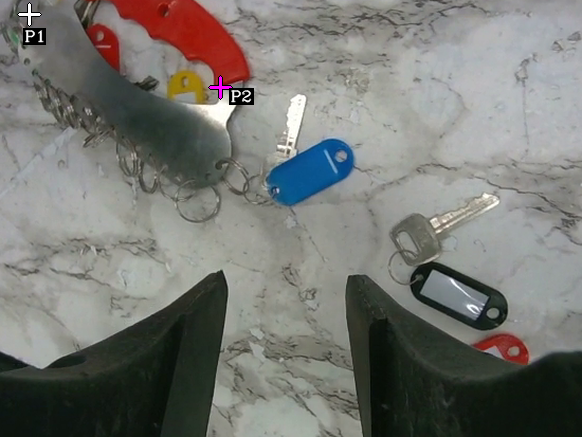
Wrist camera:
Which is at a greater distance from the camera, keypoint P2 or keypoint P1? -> keypoint P1
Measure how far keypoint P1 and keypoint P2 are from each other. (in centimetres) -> 14.0 centimeters
